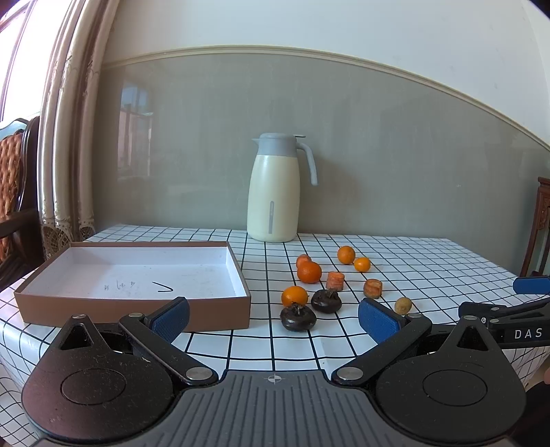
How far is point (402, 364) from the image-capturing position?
0.198 feet

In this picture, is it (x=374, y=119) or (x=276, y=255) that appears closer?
(x=276, y=255)

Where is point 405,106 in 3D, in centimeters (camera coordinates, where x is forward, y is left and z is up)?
(69.7, -43.4, 43.5)

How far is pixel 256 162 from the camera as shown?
25.20 inches

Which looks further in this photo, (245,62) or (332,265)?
(245,62)

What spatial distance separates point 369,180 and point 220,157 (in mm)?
460

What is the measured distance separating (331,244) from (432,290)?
0.31 m

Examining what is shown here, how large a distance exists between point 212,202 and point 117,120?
1.436 feet

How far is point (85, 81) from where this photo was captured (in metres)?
0.53

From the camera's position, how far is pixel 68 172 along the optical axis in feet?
1.90

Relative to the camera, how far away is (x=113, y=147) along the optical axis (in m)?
0.68

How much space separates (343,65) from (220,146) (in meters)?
0.47

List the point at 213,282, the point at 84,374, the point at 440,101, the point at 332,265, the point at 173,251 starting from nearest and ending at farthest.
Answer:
1. the point at 84,374
2. the point at 213,282
3. the point at 173,251
4. the point at 332,265
5. the point at 440,101

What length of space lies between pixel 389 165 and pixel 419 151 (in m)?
0.14

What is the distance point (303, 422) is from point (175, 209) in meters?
0.78

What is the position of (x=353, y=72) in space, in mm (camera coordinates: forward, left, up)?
(663, -249, 521)

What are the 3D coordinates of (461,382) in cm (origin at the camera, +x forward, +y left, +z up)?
(4.7, -5.0, -3.9)

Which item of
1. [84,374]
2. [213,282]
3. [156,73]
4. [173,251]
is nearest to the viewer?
[84,374]

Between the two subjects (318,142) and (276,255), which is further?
(318,142)

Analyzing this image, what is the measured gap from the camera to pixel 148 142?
68.8 cm

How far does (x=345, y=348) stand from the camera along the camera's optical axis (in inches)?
10.95

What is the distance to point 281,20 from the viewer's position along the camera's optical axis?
61.2 cm

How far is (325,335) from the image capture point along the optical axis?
0.30 meters
